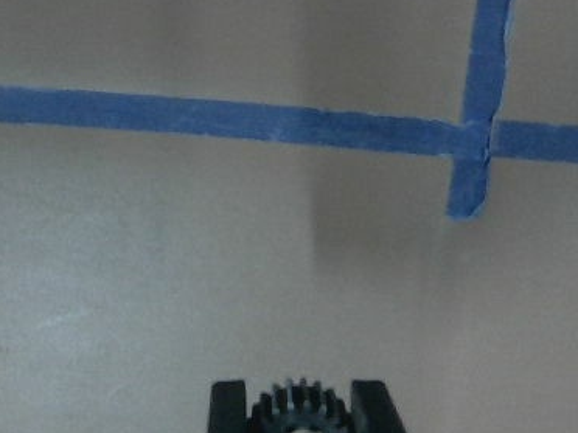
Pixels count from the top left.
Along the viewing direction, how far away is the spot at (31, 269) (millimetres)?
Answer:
about 205 millimetres
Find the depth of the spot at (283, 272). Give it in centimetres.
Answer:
about 20.5 centimetres
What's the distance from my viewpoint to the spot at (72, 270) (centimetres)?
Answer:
about 20.5 centimetres
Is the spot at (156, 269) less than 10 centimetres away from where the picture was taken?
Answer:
no
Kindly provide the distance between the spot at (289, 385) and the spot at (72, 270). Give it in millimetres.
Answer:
about 78 millimetres
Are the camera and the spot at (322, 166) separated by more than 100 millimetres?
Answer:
yes
